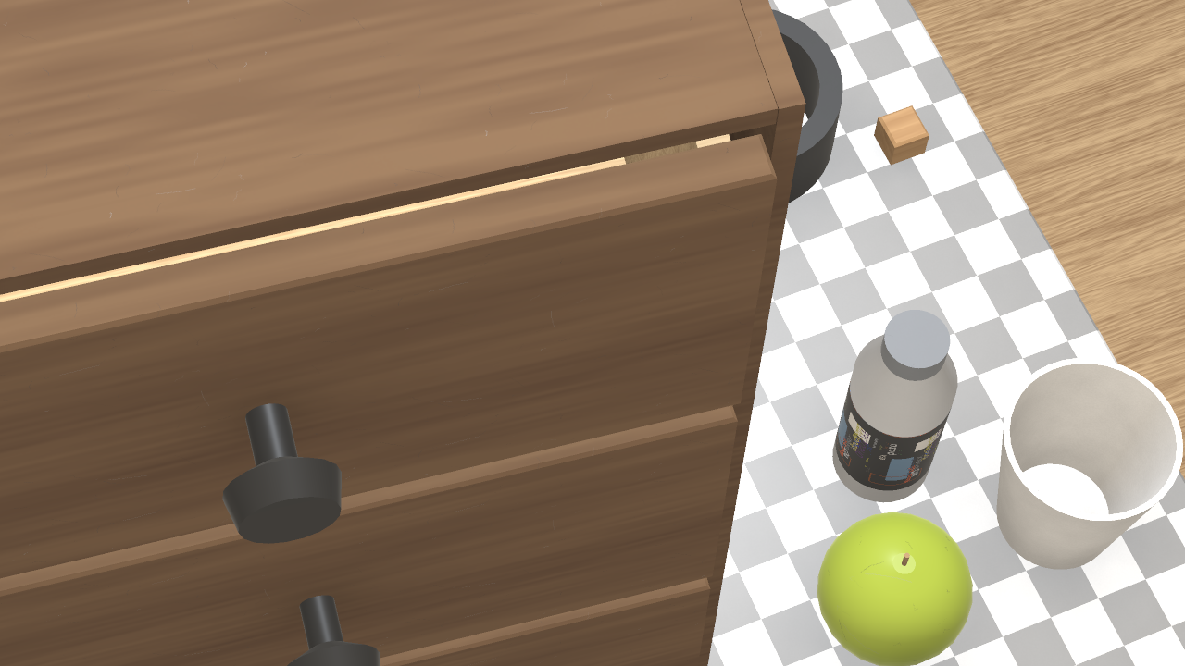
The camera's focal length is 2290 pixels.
The camera is separated from the bottle at pixel (896, 408) by 106 cm.
The width across the cup works out to 10 cm.
The cup is at a depth of 115 cm.
